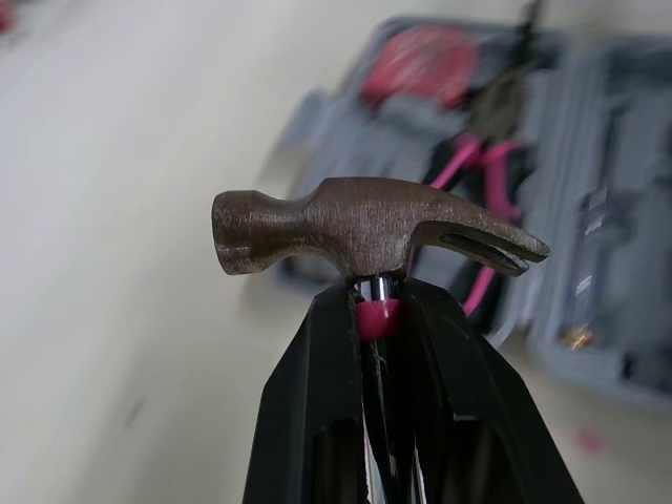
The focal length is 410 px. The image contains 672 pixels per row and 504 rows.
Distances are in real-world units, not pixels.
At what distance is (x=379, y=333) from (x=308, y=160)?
0.163 metres

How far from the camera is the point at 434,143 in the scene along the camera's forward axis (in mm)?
223

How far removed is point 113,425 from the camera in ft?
0.667

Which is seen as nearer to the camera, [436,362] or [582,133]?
[436,362]

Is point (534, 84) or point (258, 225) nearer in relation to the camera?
point (258, 225)

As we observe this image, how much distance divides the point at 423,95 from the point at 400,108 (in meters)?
0.015

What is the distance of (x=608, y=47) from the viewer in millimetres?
226

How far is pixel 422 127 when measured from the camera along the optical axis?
230 millimetres

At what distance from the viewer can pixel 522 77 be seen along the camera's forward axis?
0.229 meters

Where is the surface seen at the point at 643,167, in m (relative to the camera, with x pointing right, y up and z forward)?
(0.148, 0.042, 0.197)

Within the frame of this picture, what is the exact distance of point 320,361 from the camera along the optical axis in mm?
67

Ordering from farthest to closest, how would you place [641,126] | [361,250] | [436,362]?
[641,126] > [361,250] > [436,362]

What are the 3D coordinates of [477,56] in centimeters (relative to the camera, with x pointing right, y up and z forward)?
(8.3, 11.8, 24.3)

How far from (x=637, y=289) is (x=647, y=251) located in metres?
0.019

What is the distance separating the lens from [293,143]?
24.8 centimetres

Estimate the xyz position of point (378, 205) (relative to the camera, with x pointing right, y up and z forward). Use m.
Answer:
(0.009, 0.011, 0.095)

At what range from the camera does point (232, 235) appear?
3.68 inches

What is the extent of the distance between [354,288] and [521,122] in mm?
171

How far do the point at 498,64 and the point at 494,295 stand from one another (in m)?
0.143

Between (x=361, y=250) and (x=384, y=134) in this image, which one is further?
(x=384, y=134)

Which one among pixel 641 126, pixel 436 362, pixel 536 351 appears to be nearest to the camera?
pixel 436 362

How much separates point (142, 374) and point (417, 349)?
18.4cm

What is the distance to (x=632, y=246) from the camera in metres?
0.184
